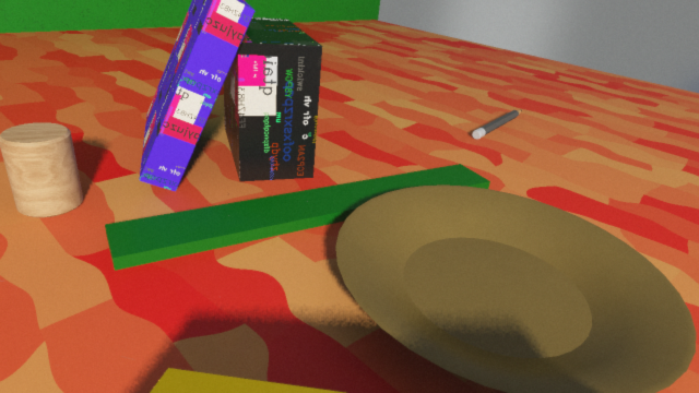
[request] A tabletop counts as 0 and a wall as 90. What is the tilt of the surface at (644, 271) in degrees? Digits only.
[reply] 27
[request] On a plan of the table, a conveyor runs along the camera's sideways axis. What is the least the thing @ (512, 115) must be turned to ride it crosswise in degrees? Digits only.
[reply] 35
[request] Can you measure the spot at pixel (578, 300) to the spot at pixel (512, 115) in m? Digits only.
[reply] 0.32
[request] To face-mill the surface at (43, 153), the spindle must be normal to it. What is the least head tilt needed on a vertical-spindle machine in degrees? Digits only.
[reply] 90
